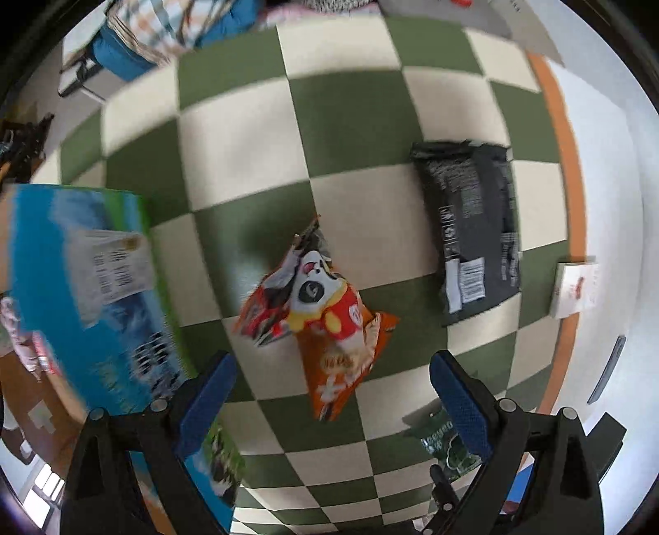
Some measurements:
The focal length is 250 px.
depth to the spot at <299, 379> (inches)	6.5
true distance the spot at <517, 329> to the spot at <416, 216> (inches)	5.4
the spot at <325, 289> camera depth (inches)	4.5
